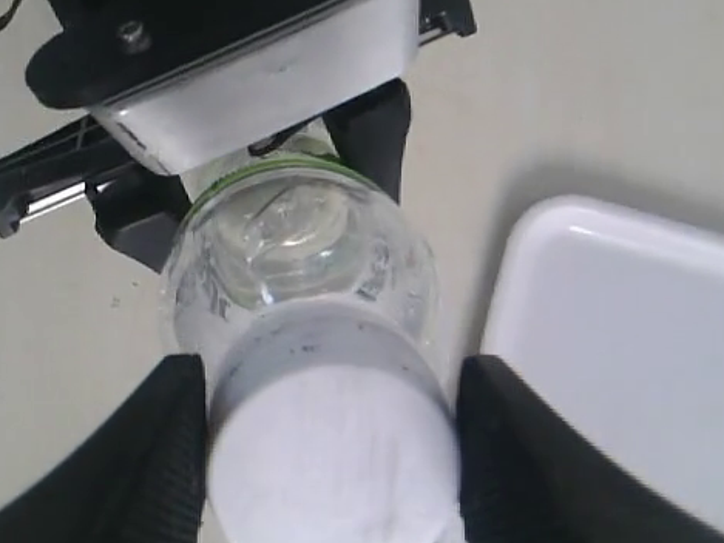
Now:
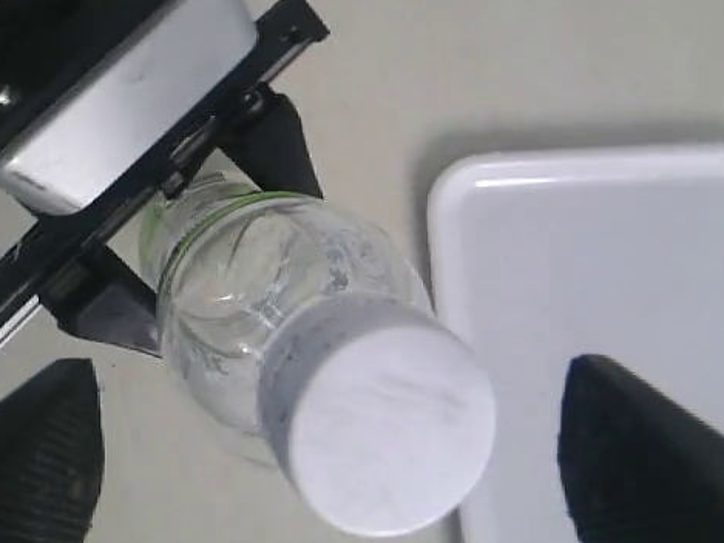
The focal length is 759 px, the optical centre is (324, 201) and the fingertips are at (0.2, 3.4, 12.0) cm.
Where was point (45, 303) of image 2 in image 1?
[90, 195]
